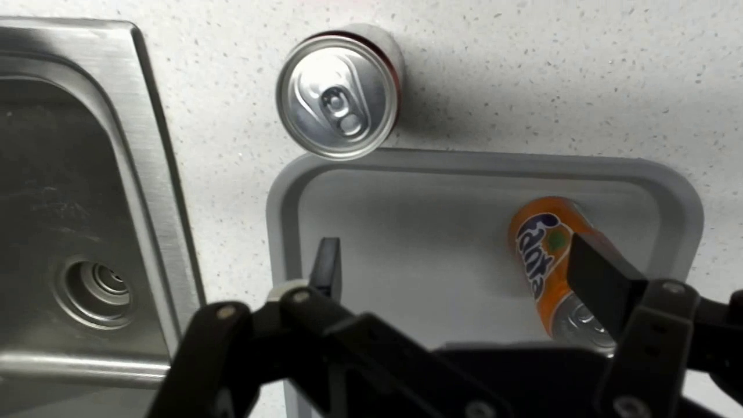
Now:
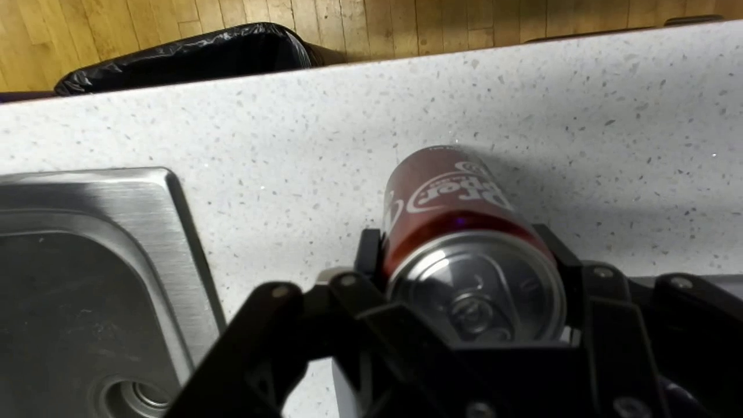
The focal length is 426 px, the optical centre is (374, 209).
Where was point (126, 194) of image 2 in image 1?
[96, 44]
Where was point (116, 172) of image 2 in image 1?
[88, 23]
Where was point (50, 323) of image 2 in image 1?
[21, 166]
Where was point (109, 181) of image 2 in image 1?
[81, 30]
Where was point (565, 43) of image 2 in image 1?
out of view
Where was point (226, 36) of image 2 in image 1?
out of view
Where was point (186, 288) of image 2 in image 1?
[145, 138]
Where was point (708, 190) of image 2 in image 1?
[570, 79]
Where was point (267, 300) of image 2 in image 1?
on the gripper
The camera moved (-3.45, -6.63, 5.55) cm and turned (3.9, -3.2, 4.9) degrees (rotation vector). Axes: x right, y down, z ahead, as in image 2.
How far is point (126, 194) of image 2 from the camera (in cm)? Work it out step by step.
In image 1: (96, 44)
Lens distortion: small
Corrected for the turn = (96, 44) rotated by (-3.9, 3.2, -4.9) degrees = (123, 103)
Shift in y = 103 - 194 = -91 px
Pixels from centre = 103 - 209 = -106 px
Depth = (focal length * move down - pixels from centre * move ahead) / shift = (426 * (-6.63) - (-106) * 5.55) / (-91) = (-2824.38 - (-588.3)) / (-91) = -2236.08 / (-91) = 24.6 cm
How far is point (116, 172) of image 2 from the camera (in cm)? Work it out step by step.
In image 1: (88, 23)
Lens distortion: small
Corrected for the turn = (88, 23) rotated by (-3.9, 3.2, -4.9) degrees = (115, 85)
Shift in y = 85 - 172 = -87 px
Pixels from centre = 85 - 209 = -124 px
Depth = (focal length * move down - pixels from centre * move ahead) / shift = (426 * (-6.63) - (-124) * 5.55) / (-87) = (-2824.38 - (-688.2)) / (-87) = -2136.18 / (-87) = 24.6 cm
